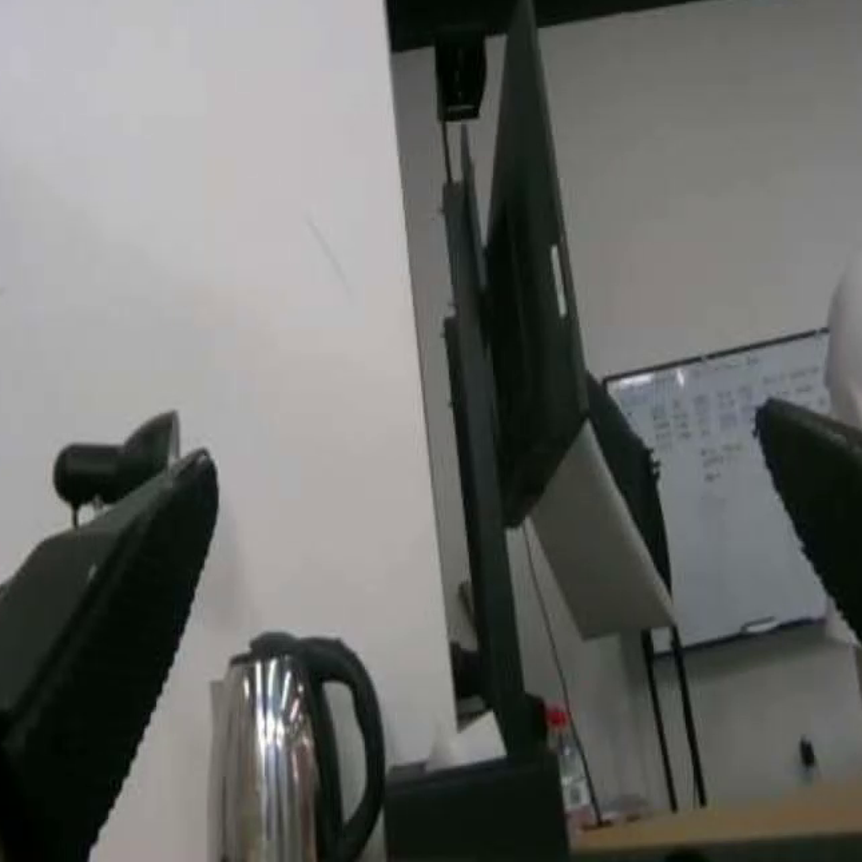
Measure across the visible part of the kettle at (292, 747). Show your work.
Actual size ≈ 21.6 cm
Edges: (211, 747), (384, 747)
Size in pixels = 384 − 211 = 173 px
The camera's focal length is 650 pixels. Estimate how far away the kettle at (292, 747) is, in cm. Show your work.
Distance = focal length × actual size / size in pixels = 650 × 21.6 / 173 = 81.2 cm
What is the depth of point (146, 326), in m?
1.052
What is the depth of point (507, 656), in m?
1.062
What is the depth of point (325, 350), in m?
1.030
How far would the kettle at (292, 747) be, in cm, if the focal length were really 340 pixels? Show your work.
Distance = focal length × actual size / size in pixels = 340 × 21.6 / 173 = 42.5 cm
